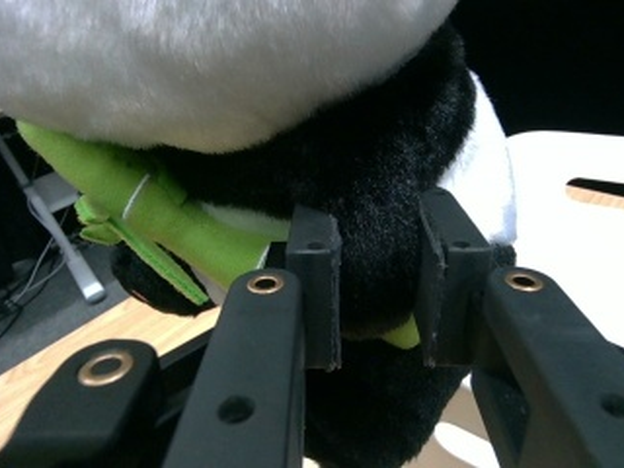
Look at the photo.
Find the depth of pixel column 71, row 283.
roughly 1.800 m
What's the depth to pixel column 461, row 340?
roughly 0.084 m
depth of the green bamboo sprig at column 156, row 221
roughly 0.106 m
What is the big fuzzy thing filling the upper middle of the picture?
A plush panda toy
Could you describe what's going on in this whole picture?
A black and white plush toy, which looks like a panda, fills most of the view and has a bright green plush stalk across its front. Two black gripper fingers reach in from the bottom, close to the toy. Behind it are a light wood surface, a white object with a slot on the right, and a dark background with a metal stand on the left.
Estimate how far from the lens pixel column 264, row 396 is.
roughly 0.052 m
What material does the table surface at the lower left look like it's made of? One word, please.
Wood
